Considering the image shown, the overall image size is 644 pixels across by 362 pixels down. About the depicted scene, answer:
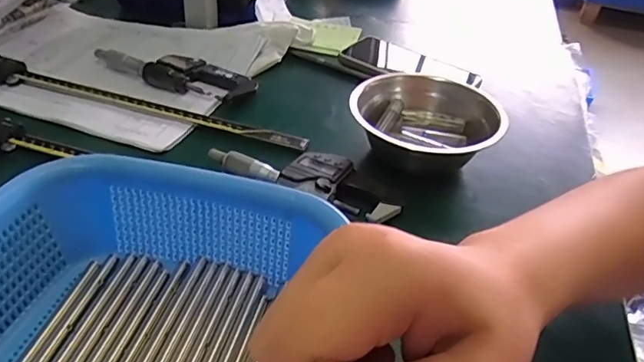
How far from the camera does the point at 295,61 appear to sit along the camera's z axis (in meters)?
0.585

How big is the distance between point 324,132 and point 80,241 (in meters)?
0.239

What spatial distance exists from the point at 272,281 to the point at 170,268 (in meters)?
0.067

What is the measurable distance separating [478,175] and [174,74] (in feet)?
0.998

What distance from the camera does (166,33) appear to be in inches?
23.38

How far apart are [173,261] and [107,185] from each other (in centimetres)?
6.4

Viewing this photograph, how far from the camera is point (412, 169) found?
1.405 ft

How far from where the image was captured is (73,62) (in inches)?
21.33

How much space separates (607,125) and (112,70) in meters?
1.774

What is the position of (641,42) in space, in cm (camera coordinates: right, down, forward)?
(151.6, -65.8, 247.6)

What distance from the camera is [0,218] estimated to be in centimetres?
28.4

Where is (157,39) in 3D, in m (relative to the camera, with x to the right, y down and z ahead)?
(-0.192, -0.165, 0.592)

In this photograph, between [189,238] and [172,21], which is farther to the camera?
[172,21]

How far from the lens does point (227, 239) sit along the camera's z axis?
32.0 centimetres

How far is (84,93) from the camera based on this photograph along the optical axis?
1.600ft

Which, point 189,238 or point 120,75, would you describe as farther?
point 120,75

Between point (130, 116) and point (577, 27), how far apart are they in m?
2.488

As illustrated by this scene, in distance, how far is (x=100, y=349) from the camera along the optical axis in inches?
11.24

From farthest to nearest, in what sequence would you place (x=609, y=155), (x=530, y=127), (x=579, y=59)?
(x=579, y=59)
(x=609, y=155)
(x=530, y=127)

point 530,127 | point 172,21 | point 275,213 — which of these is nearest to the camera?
point 275,213

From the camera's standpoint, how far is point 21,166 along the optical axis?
42.3 cm

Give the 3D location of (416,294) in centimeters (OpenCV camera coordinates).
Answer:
(2.8, 3.3, 15.0)

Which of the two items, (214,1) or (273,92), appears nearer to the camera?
(273,92)
